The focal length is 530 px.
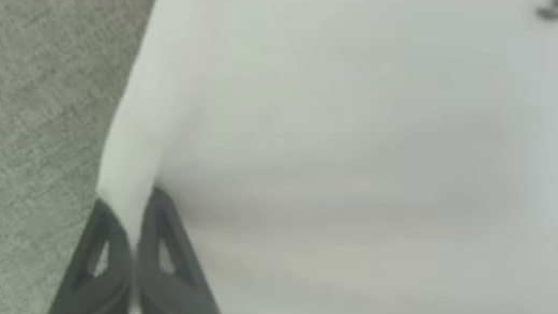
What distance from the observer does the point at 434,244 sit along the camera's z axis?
10.3 cm

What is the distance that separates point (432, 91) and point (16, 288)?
0.094 metres

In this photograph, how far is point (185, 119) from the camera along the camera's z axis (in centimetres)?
9.4

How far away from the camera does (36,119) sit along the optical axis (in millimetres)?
98

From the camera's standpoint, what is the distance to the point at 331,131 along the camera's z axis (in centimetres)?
9.6

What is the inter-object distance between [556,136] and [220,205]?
0.188ft

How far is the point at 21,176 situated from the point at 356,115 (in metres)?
0.067

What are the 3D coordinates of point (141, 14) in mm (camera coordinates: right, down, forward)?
(-24, -26, 93)

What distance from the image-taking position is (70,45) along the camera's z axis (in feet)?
0.309

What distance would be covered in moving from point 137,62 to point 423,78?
1.92 inches

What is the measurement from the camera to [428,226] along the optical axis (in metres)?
0.102

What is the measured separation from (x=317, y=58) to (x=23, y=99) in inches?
2.24

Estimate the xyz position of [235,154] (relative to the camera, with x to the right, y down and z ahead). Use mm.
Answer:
(-8, 0, 97)

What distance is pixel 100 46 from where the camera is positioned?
3.71 inches

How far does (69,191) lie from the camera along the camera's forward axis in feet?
0.336

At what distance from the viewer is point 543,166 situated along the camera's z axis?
98 millimetres

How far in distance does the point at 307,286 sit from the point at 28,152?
0.063 meters

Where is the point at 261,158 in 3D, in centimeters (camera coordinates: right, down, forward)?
(-0.3, 0.0, 9.7)
